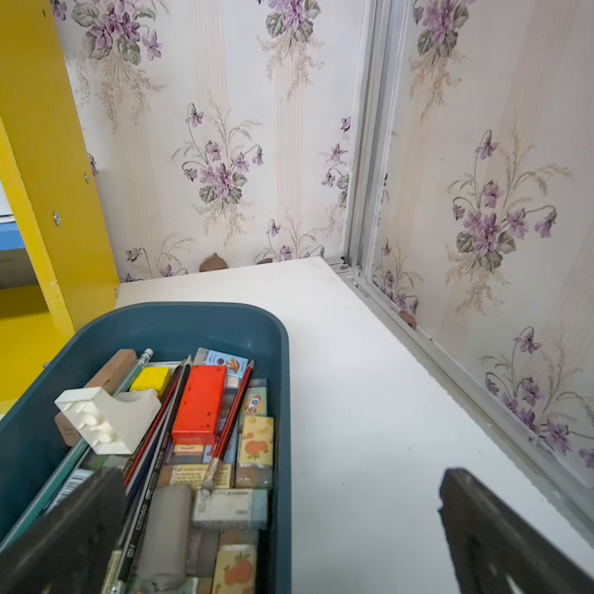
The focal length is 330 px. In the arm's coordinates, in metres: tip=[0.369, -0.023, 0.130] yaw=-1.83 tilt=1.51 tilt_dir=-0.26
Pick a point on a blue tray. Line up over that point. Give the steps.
Blue tray: pixel (156, 318)
Where the gripper would land: (277, 590)
Gap right in the image: about -0.106 m
Gap up in the image: about 0.185 m
Image right, in the arm's axes = (cos(yaw), sin(yaw)) = (cos(-1.83), sin(-1.83)) = (-0.256, -0.967)
Image up, in the arm's axes = (-sin(yaw), cos(yaw)) = (0.967, -0.256)
Move = gap right * image right + gap up * image up = -0.106 * (-0.256, -0.967) + 0.185 * (0.967, -0.256) = (0.206, 0.055) m
Target = tip + move = (0.369, -0.023) + (0.206, 0.055) = (0.575, 0.032) m
Length of the move = sqrt(0.206^2 + 0.055^2) = 0.213 m
Lined up to begin with (within 0.02 m)? 0.213 >= 0.02, so no
